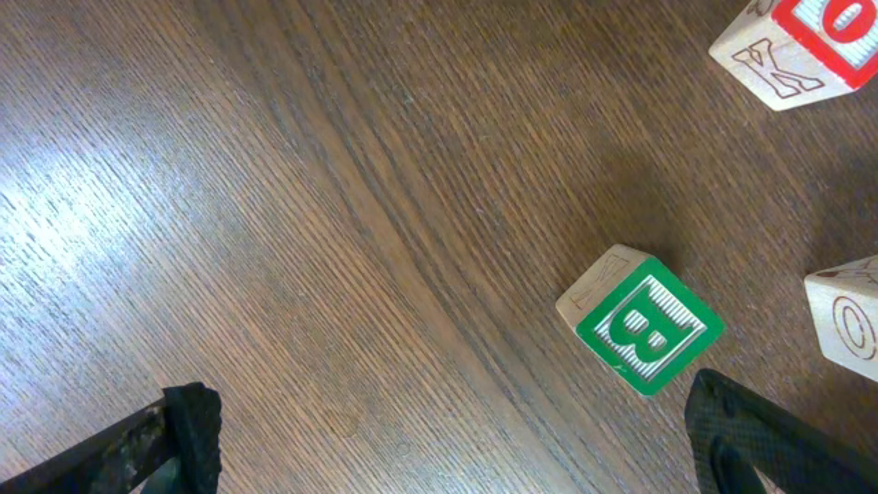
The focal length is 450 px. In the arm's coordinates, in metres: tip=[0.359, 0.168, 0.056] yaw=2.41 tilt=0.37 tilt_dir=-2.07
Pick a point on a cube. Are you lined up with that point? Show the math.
Cube: at (840, 287)
Spot straight below the gripper: (453, 325)
Offset right in the image ≈ 0.119 m
Offset up in the image ≈ 0.020 m
Image right, in the arm's axes = (cos(yaw), sin(yaw)) = (cos(2.41), sin(2.41)) = (-0.744, 0.668)
Image up, in the arm's axes = (-sin(yaw), cos(yaw)) = (-0.668, -0.744)
Move = offset right * image right + offset up * image up = 0.119 * (-0.744, 0.668) + 0.020 * (-0.668, -0.744) = (-0.102, 0.065) m
Target = tip + move = (0.359, 0.168) + (-0.102, 0.065) = (0.257, 0.233) m
Length of the move = sqrt((-0.102)^2 + 0.065^2) = 0.121 m
Lined up (within 0.02 m)? 0.121 >= 0.02, so no
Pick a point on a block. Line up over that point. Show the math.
Block: at (797, 47)
Spot straight below the gripper: (453, 325)
Offset right in the image ≈ 0.092 m
Offset up in the image ≈ 0.087 m
Image right, in the arm's axes = (cos(yaw), sin(yaw)) = (cos(2.41), sin(2.41)) = (-0.744, 0.668)
Image up, in the arm's axes = (-sin(yaw), cos(yaw)) = (-0.668, -0.744)
Move = offset right * image right + offset up * image up = 0.092 * (-0.744, 0.668) + 0.087 * (-0.668, -0.744) = (-0.127, -0.003) m
Target = tip + move = (0.359, 0.168) + (-0.127, -0.003) = (0.232, 0.165) m
Length of the move = sqrt((-0.127)^2 + (-0.003)^2) = 0.127 m
Lined up to begin with (within 0.02 m)? 0.127 >= 0.02, so no
